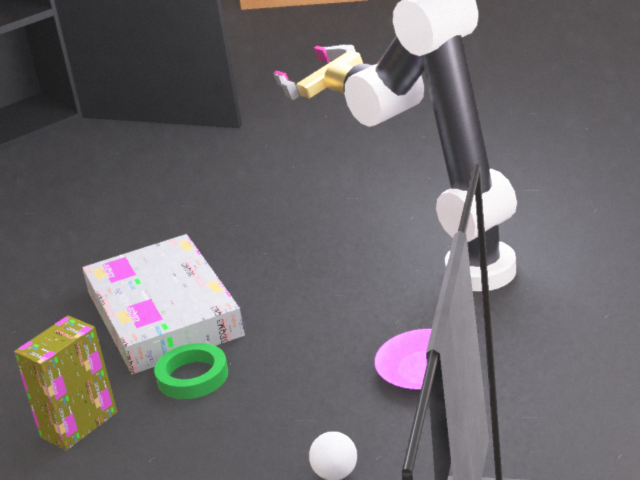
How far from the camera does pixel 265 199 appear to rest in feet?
7.912

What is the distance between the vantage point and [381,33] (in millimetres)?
3057

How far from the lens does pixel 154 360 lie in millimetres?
1980

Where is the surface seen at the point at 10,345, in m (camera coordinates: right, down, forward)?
(-0.511, 0.174, 2.090)

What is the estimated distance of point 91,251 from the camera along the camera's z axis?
2325 mm

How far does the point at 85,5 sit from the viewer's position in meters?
2.679

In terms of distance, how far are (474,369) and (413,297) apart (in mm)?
751

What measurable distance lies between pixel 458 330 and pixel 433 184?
3.882 ft

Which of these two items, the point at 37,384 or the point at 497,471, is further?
the point at 37,384

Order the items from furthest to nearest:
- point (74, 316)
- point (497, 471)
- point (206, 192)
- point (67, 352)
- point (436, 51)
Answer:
point (206, 192)
point (74, 316)
point (436, 51)
point (67, 352)
point (497, 471)

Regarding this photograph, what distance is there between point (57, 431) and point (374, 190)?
829mm

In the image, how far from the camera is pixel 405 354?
75.63 inches

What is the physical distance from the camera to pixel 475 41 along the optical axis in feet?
9.650

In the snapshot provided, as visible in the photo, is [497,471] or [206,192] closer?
[497,471]

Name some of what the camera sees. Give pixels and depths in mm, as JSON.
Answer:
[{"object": "box", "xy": [66, 382], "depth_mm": 1801}]

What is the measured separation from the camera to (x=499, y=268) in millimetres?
2038

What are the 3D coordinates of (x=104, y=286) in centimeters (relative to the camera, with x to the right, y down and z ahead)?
(-35.9, 7.7, 210.8)

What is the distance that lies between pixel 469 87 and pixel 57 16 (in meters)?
1.144
